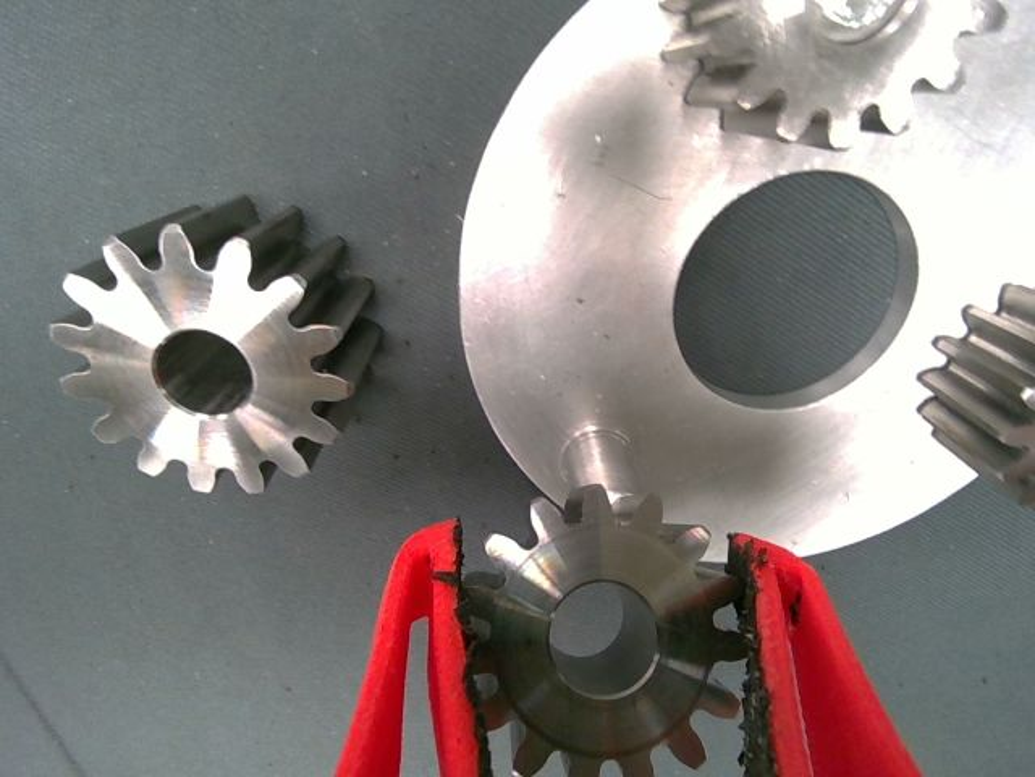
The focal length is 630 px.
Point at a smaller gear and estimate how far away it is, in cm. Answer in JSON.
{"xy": [979, 411], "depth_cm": 12.5}
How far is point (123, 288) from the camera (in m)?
0.101
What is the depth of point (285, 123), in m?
0.119
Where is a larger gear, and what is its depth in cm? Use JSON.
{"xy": [599, 708], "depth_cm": 8.5}
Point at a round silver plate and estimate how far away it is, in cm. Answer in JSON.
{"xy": [605, 174], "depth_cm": 11.1}
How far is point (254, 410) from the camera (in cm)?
11.2
